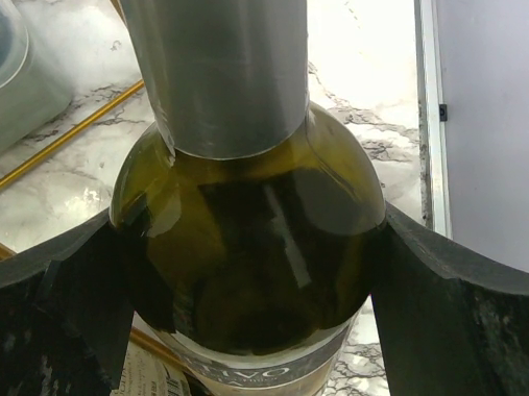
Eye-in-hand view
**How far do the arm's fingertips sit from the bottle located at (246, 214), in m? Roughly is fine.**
approximately 0.06 m

